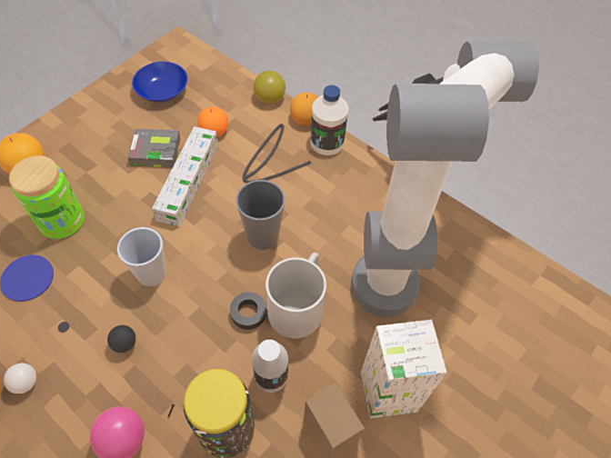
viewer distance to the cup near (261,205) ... 96.6 cm
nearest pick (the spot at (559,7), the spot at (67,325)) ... The spot at (67,325)
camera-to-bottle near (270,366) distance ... 77.2 cm
